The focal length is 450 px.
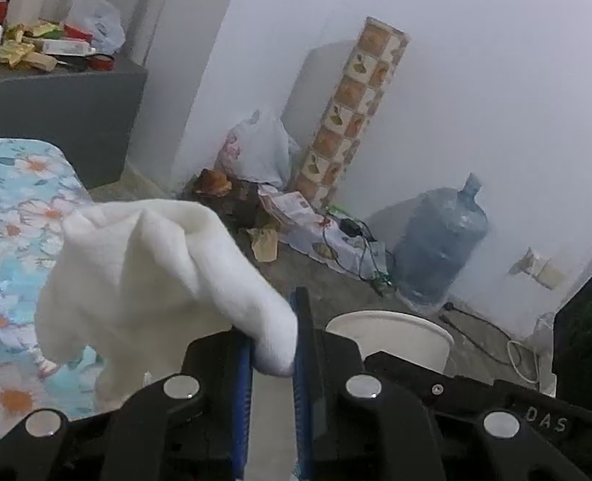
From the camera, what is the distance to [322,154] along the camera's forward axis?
156.1 cm

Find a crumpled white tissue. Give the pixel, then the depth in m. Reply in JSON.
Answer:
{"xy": [154, 283], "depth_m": 0.098}

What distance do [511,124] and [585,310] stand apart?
4.592ft

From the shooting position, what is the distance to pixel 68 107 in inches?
39.82

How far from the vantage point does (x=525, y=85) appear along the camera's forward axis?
1.339 metres

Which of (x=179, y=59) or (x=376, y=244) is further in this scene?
(x=376, y=244)

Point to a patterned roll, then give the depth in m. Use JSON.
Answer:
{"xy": [352, 117], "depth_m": 1.471}

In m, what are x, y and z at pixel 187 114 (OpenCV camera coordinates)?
(-0.342, -0.396, 1.339)

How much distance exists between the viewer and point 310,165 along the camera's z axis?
1.599 metres

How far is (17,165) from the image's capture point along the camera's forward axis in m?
0.462

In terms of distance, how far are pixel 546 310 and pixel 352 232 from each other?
834mm

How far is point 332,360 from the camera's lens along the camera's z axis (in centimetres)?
8.8

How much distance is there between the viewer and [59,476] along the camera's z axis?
55mm

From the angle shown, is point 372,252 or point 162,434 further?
point 372,252

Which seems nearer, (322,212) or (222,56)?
(222,56)

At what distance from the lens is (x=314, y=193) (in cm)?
161.7

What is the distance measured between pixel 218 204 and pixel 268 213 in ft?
0.543

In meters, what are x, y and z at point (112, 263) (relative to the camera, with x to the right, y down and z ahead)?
(-0.044, 0.006, 0.101)

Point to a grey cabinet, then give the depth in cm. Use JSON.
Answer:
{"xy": [40, 109], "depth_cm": 92.8}

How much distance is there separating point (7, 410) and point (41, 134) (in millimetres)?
957
